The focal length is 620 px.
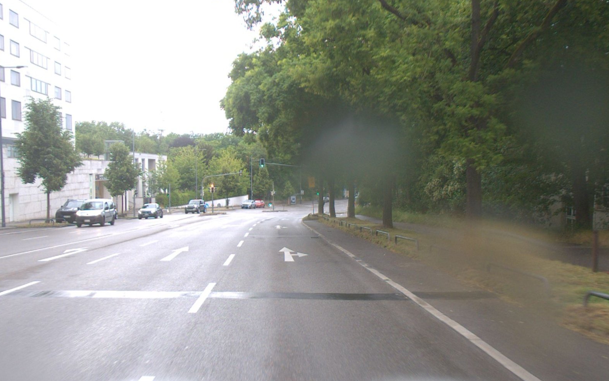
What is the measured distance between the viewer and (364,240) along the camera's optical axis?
24.7 m

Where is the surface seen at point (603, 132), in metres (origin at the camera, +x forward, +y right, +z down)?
(18.23, 8.63, -1.59)

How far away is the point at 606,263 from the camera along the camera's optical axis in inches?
559

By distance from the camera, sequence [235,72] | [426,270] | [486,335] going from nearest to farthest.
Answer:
[486,335], [426,270], [235,72]

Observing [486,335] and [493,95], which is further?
[493,95]

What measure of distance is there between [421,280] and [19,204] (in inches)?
1884

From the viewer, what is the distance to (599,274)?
40.0ft

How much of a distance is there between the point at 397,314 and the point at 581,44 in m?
10.4

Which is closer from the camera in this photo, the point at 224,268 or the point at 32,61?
the point at 224,268

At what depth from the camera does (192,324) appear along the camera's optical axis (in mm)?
7812

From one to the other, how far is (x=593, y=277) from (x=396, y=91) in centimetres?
497

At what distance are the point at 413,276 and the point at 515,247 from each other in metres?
7.75

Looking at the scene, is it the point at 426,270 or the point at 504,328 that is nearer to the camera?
the point at 504,328

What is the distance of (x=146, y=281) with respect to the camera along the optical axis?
39.9 ft

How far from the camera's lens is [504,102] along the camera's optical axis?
14.7m

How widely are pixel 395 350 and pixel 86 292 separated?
239 inches

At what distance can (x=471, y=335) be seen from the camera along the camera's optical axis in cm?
736

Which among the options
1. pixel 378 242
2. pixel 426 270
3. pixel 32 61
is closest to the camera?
pixel 426 270

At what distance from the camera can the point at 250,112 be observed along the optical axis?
2335 cm

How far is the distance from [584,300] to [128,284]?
25.2 ft

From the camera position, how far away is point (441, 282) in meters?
12.0

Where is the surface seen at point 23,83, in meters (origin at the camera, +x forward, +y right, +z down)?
(65.40, -29.94, -10.83)

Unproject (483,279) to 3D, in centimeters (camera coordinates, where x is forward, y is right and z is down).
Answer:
(1138, 324, 153)
